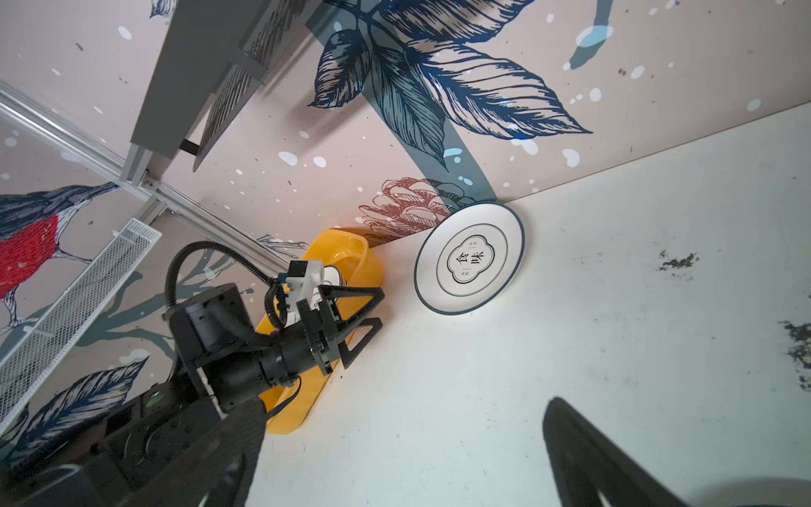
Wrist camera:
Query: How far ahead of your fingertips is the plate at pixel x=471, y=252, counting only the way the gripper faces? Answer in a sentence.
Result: The approach-axis offset between the TCP and the plate at pixel x=471, y=252 is 0.323m.
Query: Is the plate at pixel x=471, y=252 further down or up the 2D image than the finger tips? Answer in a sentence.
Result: In the 2D image, the plate at pixel x=471, y=252 appears further up.
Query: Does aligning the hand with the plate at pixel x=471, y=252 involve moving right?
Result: yes
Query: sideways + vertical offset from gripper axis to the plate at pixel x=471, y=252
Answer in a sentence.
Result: The sideways and vertical offset from the gripper's axis to the plate at pixel x=471, y=252 is 0.107m right and 0.112m down.
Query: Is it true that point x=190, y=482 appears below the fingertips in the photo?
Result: Yes.
